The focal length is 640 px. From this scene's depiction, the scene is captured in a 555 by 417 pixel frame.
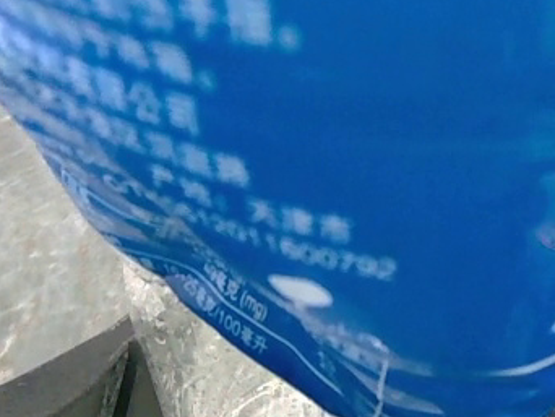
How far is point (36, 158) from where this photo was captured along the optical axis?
0.59 meters

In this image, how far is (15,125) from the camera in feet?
2.02

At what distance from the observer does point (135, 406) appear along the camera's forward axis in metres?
0.10

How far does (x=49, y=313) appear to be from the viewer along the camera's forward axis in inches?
19.76

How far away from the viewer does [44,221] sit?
55.4cm

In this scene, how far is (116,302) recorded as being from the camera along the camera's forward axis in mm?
510

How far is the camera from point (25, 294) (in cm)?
51.1

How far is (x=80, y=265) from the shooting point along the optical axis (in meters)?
0.53

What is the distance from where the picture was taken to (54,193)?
571mm
